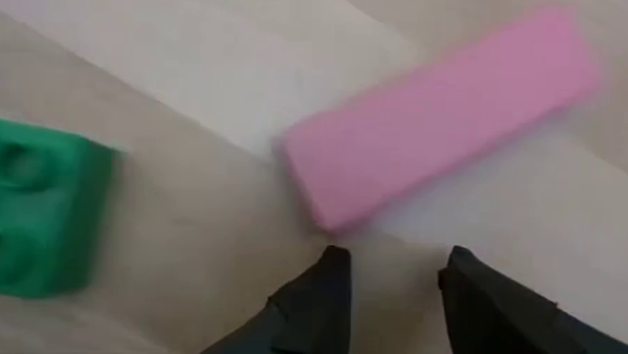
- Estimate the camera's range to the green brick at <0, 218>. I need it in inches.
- Roughly 3.3 in.
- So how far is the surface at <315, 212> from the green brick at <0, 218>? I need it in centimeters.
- Close to 5.7 cm.
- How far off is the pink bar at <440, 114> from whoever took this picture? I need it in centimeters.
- 9.7 cm, roughly.
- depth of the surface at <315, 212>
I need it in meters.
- Maybe 0.097 m.
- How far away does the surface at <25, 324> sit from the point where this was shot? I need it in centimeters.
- Maybe 9.7 cm.
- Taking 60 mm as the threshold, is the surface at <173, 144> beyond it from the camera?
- yes
